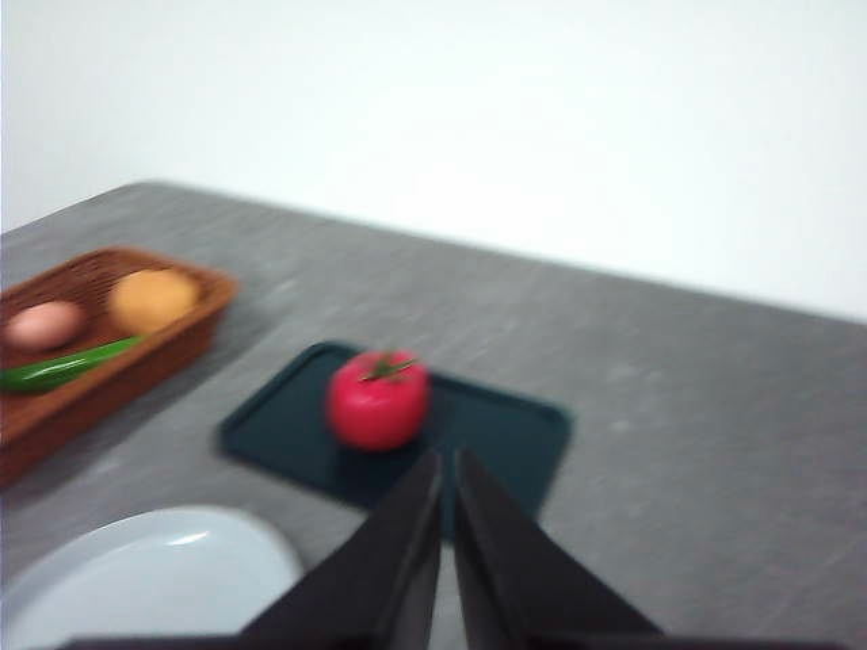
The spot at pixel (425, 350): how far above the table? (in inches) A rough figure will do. 0 inches
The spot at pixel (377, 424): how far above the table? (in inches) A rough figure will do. 2 inches
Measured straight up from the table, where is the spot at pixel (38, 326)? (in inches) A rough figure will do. 2 inches
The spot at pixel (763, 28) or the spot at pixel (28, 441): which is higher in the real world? the spot at pixel (763, 28)
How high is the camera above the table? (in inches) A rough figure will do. 14 inches
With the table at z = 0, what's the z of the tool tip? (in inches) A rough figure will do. 10 inches
